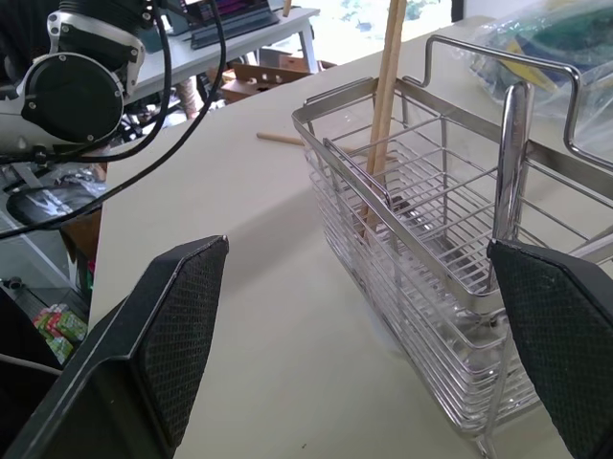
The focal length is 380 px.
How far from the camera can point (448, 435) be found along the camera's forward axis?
0.218 metres

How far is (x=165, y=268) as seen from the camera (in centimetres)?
7.3

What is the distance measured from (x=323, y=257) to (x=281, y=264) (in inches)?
1.61

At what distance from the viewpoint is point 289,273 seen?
35.0 cm

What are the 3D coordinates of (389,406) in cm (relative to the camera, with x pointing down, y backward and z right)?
(11.3, -23.9, 5.5)

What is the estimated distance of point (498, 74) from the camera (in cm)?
48.0

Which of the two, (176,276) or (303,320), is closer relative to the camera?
(176,276)

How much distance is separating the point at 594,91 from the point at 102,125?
481mm

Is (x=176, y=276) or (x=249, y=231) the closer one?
(x=176, y=276)

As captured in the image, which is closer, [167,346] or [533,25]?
[167,346]

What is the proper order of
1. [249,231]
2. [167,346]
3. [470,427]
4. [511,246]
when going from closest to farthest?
[167,346] → [511,246] → [470,427] → [249,231]

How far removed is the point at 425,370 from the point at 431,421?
29mm

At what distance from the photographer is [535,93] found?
45.3cm

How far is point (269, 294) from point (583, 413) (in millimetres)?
283

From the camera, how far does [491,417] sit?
0.602 feet

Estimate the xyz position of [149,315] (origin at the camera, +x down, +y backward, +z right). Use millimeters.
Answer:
(14, -62, -25)

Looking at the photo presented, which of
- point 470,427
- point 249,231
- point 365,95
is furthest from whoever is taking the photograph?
point 249,231

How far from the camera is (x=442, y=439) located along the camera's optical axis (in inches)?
8.54

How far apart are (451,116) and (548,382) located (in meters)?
0.189

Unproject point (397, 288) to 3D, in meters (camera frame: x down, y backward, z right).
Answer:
(0.032, -0.205, 0.052)

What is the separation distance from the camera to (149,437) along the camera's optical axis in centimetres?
6.3

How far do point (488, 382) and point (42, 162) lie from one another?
1.065 ft

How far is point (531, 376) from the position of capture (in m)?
0.080
